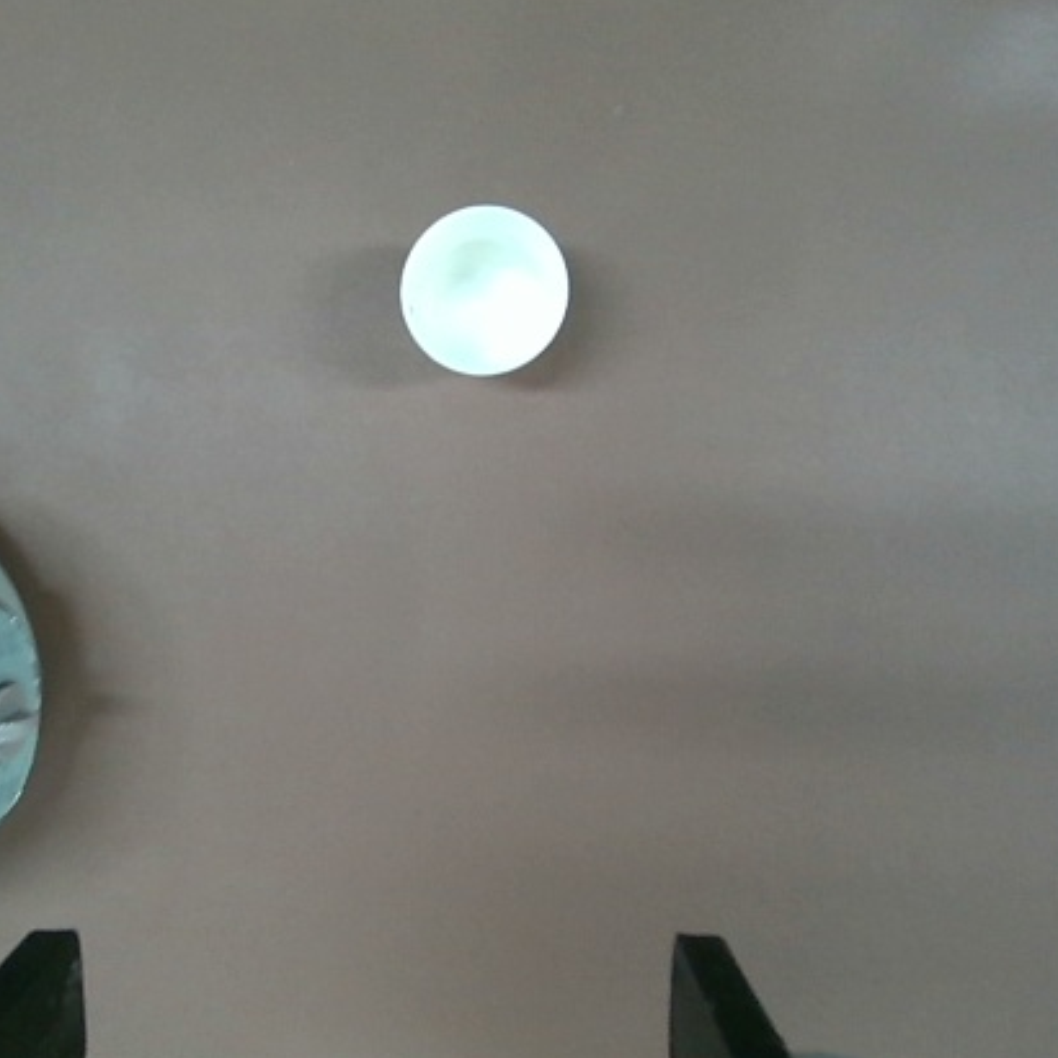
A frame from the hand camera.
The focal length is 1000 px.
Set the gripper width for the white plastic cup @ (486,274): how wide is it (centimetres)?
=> Approx. 7.9 cm.
